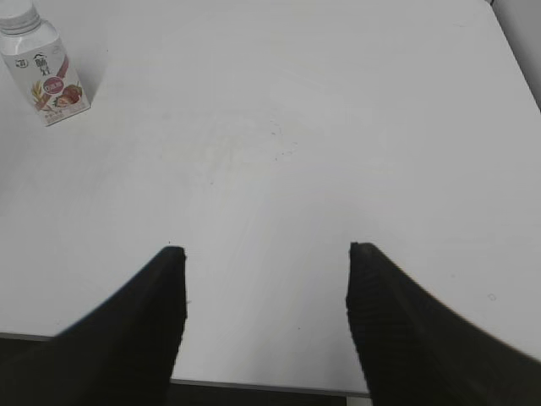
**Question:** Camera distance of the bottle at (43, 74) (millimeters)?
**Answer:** 401 mm

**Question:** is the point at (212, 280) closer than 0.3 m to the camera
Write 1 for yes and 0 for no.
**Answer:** 0

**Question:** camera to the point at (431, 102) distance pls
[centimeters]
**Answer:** 51.0 cm

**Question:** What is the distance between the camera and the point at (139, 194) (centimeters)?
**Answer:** 42.1 cm

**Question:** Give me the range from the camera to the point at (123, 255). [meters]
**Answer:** 0.380 m

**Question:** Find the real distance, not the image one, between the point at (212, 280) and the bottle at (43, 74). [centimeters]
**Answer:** 25.5 cm

